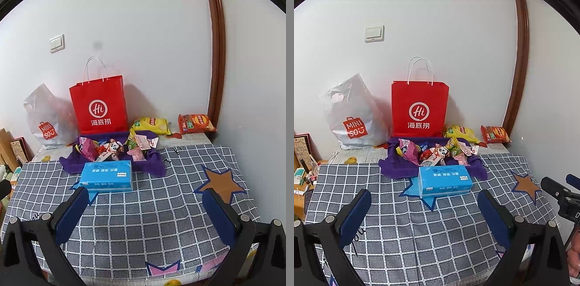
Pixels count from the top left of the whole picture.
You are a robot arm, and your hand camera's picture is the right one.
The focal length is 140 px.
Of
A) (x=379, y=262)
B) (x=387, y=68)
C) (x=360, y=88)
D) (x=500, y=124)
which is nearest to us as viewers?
(x=379, y=262)

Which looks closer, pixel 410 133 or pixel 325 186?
pixel 325 186

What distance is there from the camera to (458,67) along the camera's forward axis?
59.3 cm

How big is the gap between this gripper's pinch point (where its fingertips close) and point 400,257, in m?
0.24

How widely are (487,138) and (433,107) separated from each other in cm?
35.8

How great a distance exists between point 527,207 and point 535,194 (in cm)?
8.7

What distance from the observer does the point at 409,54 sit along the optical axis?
51.2 centimetres

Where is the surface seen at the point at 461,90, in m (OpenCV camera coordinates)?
(0.134, -0.277, 0.663)

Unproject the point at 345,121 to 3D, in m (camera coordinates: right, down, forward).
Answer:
(-0.363, -0.093, 0.448)

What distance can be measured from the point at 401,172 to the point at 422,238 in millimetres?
217

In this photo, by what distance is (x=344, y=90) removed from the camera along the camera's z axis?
35.3cm

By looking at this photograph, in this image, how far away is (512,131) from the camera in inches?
31.27

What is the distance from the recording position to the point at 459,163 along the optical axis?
0.51 metres

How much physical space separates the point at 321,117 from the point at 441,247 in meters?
0.81

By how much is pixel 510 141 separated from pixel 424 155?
573mm

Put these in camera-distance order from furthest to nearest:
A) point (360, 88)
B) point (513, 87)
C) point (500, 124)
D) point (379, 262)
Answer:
point (500, 124) > point (513, 87) > point (360, 88) > point (379, 262)

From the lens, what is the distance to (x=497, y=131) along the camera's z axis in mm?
753

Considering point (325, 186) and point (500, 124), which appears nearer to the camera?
point (325, 186)

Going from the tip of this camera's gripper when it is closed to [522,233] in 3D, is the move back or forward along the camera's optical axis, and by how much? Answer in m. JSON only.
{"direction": "back", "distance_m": 0.074}

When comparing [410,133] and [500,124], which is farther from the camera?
[500,124]

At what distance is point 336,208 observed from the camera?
10.94 inches

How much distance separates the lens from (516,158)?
2.079 ft

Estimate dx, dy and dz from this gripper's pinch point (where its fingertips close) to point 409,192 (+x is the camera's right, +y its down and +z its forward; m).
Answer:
(-0.070, 0.107, 0.262)

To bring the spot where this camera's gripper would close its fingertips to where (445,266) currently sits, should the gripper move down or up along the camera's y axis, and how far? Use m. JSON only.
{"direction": "down", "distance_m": 0.236}

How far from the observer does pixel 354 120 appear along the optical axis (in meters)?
0.45

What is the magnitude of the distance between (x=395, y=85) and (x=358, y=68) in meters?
0.23

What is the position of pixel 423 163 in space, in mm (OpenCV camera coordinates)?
(-50, 74, 486)
